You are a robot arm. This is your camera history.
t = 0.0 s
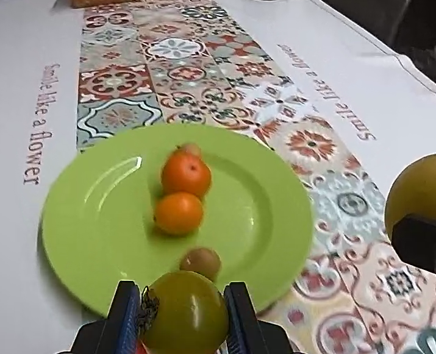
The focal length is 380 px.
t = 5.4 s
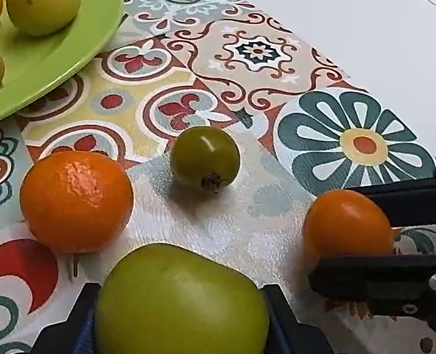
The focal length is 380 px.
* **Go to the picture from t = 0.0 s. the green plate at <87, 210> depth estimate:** 29.6 cm
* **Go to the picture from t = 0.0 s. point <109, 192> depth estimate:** 31.7 cm
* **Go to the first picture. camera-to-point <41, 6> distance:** 77.4 cm
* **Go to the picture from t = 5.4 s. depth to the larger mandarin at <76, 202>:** 11.3 cm
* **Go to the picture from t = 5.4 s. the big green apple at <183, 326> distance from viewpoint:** 8.3 cm
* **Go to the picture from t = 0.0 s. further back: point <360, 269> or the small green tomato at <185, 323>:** point <360, 269>
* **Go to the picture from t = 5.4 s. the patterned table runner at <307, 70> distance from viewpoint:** 22.3 cm
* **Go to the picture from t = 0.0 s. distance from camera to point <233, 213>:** 31.3 cm
